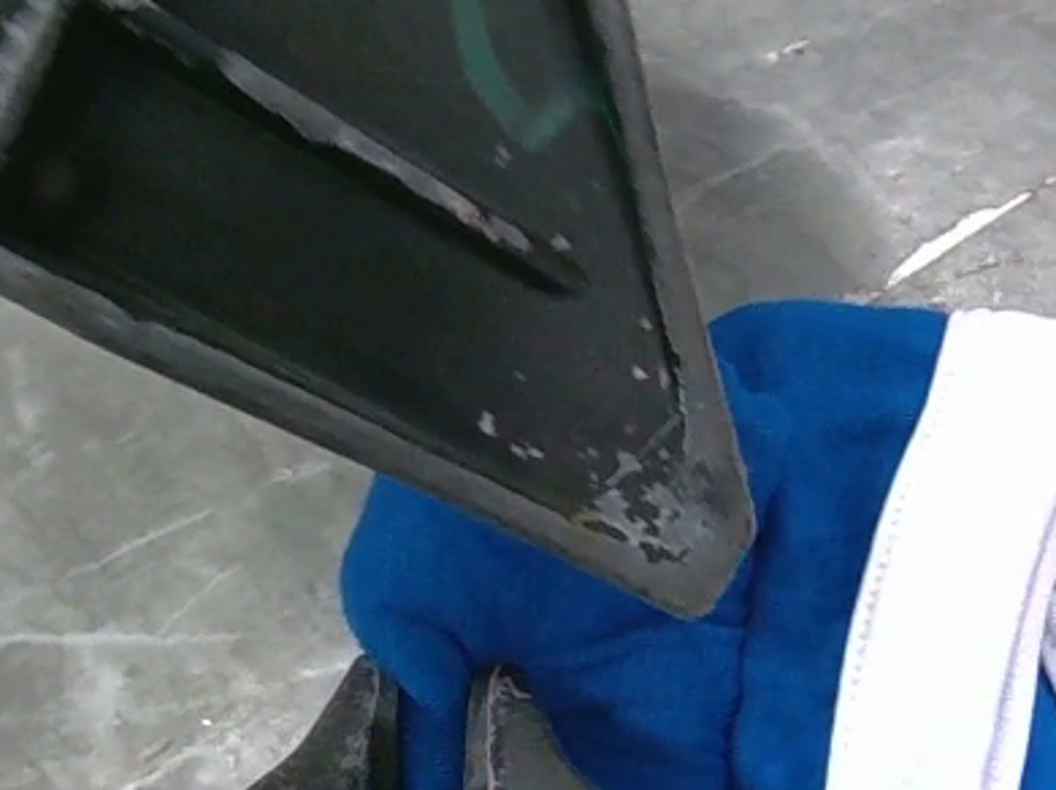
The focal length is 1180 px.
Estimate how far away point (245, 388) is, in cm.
10.2
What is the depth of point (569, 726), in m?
0.15
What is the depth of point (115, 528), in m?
0.21
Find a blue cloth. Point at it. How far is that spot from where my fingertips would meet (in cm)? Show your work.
Where the fingertips would meet: at (454, 694), depth ≈ 14.9 cm
Blue cloth: at (691, 707), depth ≈ 15.2 cm
Ahead = object depth - fingertip depth = 15.2 - 14.9 = 0.3 cm
Right of the fingertips ≈ 3.1 cm
Down from the fingertips ≈ 0.2 cm
Distance = sqrt(ahead^2 + right^2 + down^2) = sqrt(0.3^2 + 3.1^2 + 0.2^2) = 3.1 cm
